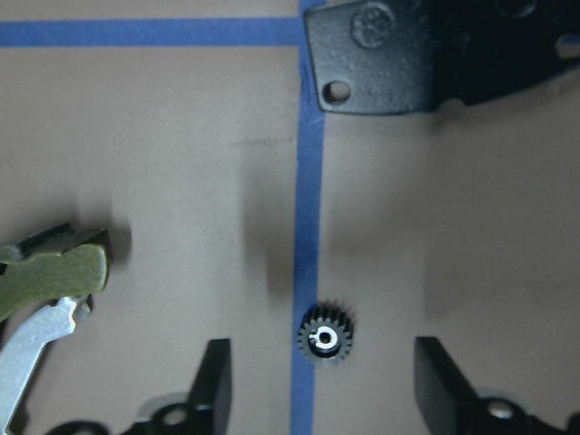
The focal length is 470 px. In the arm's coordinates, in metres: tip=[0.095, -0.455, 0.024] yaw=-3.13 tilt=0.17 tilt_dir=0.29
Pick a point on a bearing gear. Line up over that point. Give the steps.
Bearing gear: at (326, 328)
Going straight down, the gripper lands at: (328, 326)
Offset right in the picture: about 0.000 m
Offset up in the picture: about 0.000 m
Picture right, in the arm's axes = (cos(yaw), sin(yaw)) = (cos(-3.13), sin(-3.13)) = (-1.000, -0.012)
Picture up, in the arm's axes = (-sin(yaw), cos(yaw)) = (0.012, -1.000)
Move = offset right * picture right + offset up * picture up = 0.000 * (-1.000, -0.012) + 0.000 * (0.012, -1.000) = (0.000, 0.000) m
Target = tip + move = (0.095, -0.455) + (0.000, 0.000) = (0.095, -0.455) m
Length of the move = sqrt(0.000^2 + 0.000^2) = 0.000 m
Already lined up (within 0.02 m)? 0.000 < 0.02, so yes
